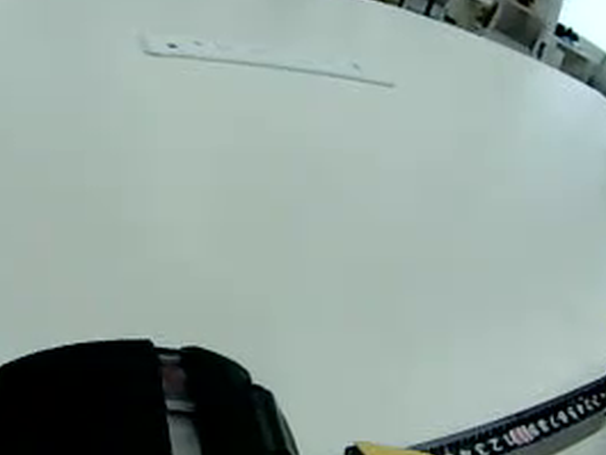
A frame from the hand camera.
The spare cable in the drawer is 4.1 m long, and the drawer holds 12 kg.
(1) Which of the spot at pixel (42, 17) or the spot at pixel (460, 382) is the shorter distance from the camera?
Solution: The spot at pixel (460, 382) is the nearer one.
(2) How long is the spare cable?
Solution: 4.1 m
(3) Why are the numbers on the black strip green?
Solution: They aren't green; the numbers are mostly white.
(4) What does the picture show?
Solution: A thin white strip lies on a pale surface, with a dark object and a black strip marked with white numbers at the bottom and some clutter in the background.
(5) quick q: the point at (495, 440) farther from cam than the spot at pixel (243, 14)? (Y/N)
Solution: N
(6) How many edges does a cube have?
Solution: Twelve edges
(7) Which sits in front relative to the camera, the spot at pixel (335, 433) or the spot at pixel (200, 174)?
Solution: Should be the spot at pixel (335, 433).
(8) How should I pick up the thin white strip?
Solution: Grip it gently by its edges.
